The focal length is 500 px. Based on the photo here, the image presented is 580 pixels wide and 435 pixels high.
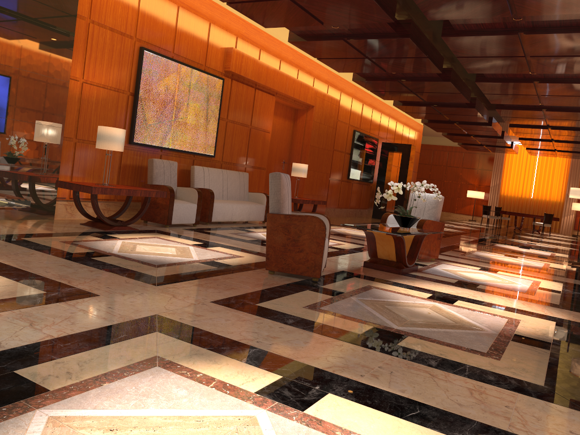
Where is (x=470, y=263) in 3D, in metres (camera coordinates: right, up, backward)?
(2.72, -1.00, -7.55)

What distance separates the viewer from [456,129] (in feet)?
55.6

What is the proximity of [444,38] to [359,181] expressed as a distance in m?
8.25

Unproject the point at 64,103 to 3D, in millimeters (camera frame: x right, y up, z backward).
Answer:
(-2900, 1201, -6449)

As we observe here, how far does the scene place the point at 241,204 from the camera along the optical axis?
8.89 meters

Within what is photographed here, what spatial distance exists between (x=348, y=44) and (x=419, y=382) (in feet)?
22.7

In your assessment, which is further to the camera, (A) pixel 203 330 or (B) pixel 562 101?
(B) pixel 562 101

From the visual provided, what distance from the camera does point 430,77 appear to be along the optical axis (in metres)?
10.4

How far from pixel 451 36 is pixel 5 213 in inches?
253

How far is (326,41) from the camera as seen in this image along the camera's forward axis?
27.5ft

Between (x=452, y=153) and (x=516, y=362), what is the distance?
2478 cm

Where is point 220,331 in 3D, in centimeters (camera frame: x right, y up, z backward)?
(-39, -76, -286)

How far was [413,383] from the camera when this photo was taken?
2441 millimetres

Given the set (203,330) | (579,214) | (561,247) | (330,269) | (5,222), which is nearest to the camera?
(203,330)

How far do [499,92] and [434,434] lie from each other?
9924mm

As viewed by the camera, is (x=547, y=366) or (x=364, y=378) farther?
(x=547, y=366)

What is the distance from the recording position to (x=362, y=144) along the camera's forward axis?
15.2 meters

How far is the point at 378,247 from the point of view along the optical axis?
19.3 feet

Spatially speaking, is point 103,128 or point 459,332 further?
point 103,128

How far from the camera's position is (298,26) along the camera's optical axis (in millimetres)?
8121

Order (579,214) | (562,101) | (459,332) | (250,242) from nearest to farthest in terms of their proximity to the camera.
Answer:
1. (459,332)
2. (250,242)
3. (562,101)
4. (579,214)

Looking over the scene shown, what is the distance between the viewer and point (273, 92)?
1071 centimetres

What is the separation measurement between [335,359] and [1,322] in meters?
1.72
